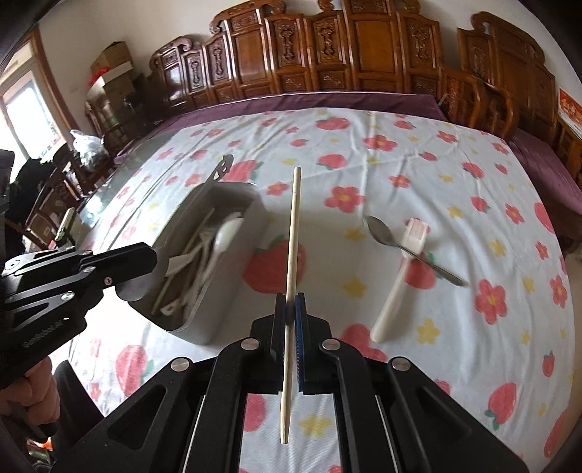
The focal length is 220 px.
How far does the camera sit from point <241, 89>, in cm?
112.5 cm

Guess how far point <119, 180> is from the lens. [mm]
607 mm

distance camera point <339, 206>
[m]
0.302 m

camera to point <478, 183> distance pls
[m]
0.276 m

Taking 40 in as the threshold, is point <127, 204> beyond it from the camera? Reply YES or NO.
NO

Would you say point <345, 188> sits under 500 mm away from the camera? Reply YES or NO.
YES

